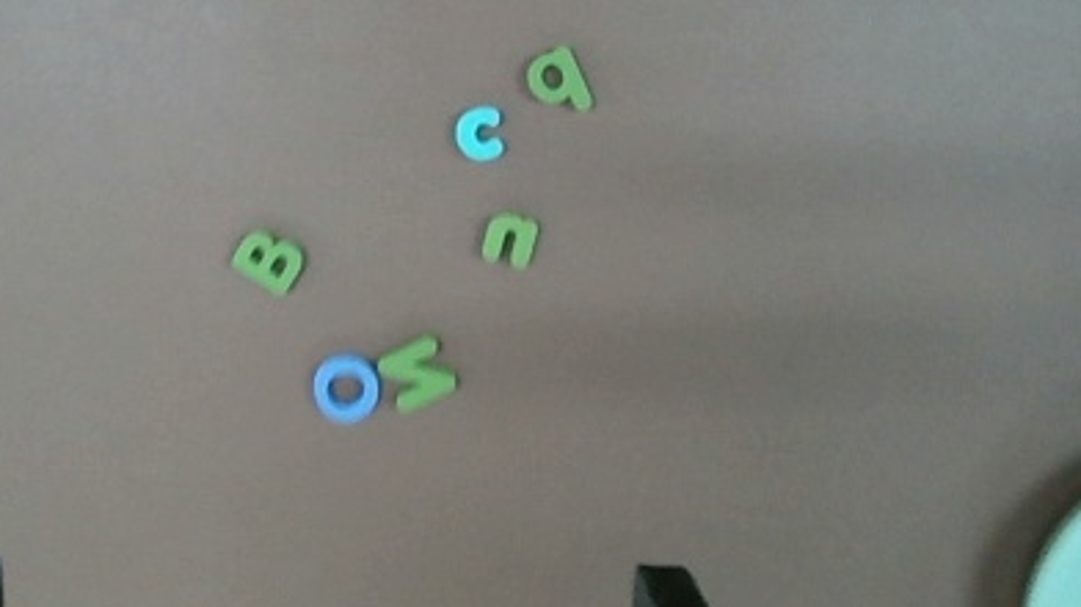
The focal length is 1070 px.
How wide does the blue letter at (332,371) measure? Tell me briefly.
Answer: The blue letter at (332,371) is roughly 3.3cm across.
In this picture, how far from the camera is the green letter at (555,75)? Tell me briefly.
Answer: The range from the camera to the green letter at (555,75) is 51.8cm.
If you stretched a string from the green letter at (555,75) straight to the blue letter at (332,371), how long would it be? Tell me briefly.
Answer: Between the green letter at (555,75) and the blue letter at (332,371), the distance is 18.2cm.
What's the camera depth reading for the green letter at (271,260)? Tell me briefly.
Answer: The camera sees the green letter at (271,260) at a depth of 52.8cm.
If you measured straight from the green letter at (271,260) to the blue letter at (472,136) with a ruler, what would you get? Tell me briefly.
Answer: The distance separating the green letter at (271,260) and the blue letter at (472,136) is roughly 11.6cm.
